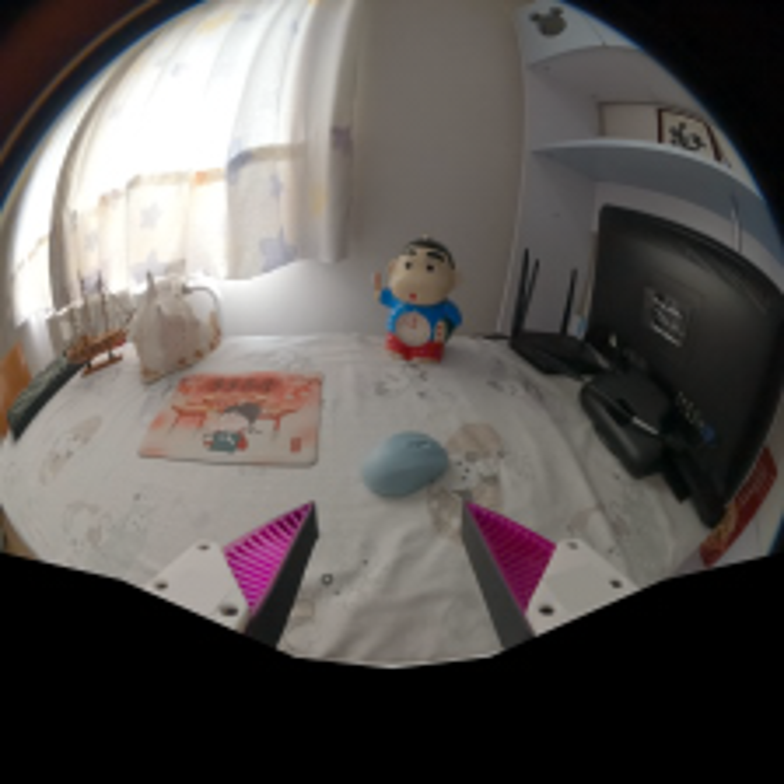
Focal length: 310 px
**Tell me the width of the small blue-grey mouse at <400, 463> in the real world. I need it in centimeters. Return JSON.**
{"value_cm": 7.9}

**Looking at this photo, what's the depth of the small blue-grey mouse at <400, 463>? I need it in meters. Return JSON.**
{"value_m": 0.312}

